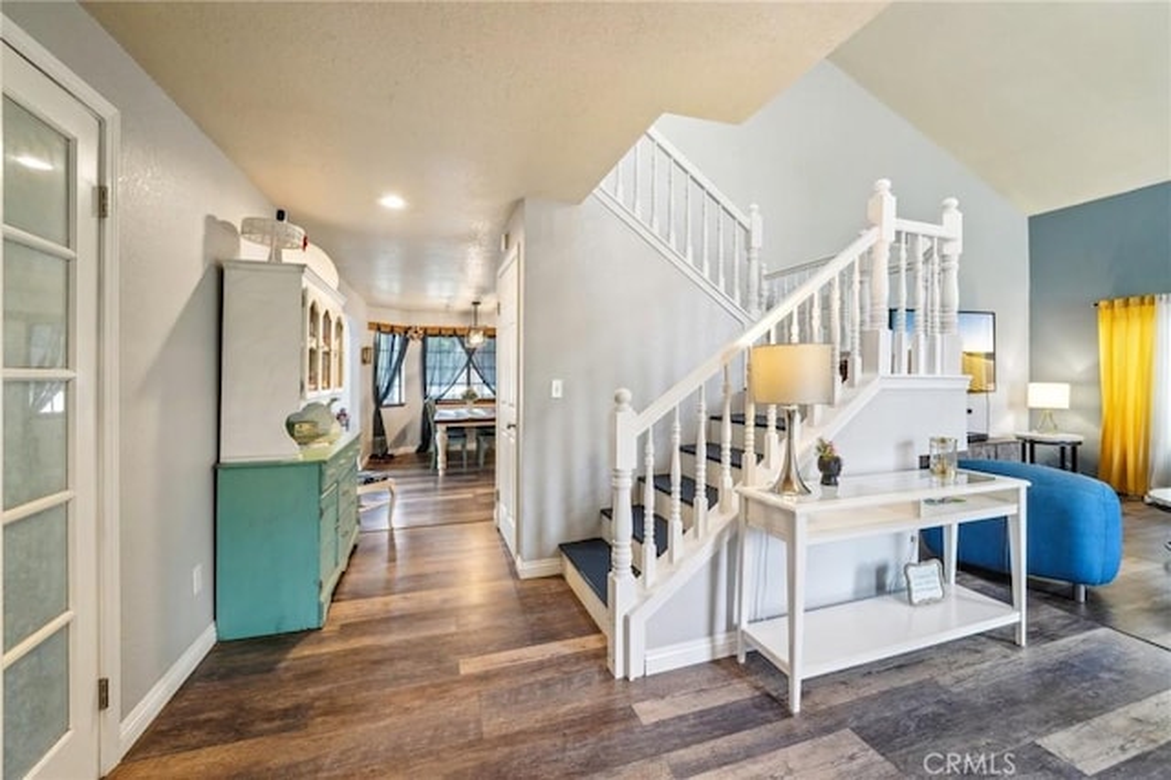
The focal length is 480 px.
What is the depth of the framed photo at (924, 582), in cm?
231.6
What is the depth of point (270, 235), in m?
2.508
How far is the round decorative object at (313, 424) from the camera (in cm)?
244.3
